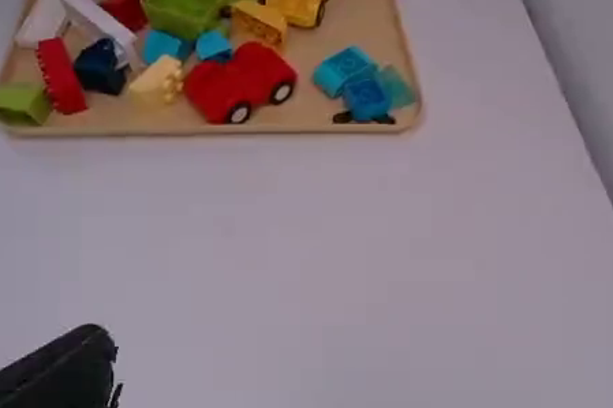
The block at [15, 103] is out of line with the gripper, and to fix that it must be moved in the image to the right.
From the camera's view, the red car at [254, 78] is located, with respect to the hand, on the left.
